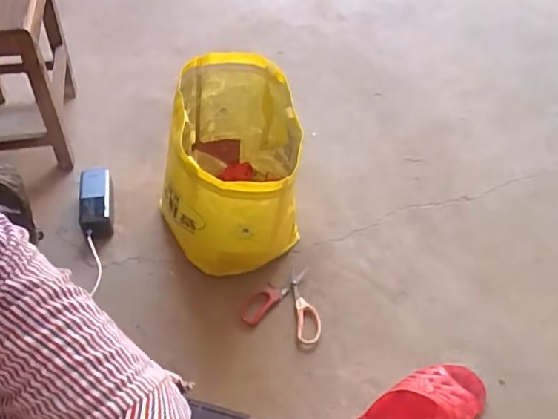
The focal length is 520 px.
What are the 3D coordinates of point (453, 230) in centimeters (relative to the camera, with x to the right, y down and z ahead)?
(32.3, 4.0, 101.6)

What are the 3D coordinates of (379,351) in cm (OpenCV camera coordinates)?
(15.4, 22.0, 82.2)

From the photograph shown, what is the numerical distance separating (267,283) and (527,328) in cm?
43.8

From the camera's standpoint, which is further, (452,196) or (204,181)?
(452,196)

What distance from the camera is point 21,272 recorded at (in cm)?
29.6

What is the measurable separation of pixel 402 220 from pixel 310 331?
299 millimetres

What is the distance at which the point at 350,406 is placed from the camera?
2.507 ft

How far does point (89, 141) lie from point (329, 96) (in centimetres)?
55.2

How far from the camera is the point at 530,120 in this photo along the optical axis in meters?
1.218

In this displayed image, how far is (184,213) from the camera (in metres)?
0.803

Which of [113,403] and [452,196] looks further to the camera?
[452,196]

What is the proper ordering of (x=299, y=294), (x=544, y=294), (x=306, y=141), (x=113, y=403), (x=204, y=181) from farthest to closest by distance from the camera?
1. (x=306, y=141)
2. (x=544, y=294)
3. (x=299, y=294)
4. (x=204, y=181)
5. (x=113, y=403)

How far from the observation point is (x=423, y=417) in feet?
2.430

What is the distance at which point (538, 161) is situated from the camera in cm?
109.9

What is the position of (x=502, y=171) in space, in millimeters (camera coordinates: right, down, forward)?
(435, -73, 1085)

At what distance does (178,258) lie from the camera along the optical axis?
0.891 m

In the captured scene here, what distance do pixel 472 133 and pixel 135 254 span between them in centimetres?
73.4

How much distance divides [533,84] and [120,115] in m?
0.936

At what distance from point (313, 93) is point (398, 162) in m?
0.290

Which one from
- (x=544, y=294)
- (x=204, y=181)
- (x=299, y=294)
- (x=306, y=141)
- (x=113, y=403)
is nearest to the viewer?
(x=113, y=403)

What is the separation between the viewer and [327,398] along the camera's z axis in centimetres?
77.1

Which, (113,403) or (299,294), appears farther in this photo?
(299,294)

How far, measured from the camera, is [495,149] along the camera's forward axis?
1.137 metres
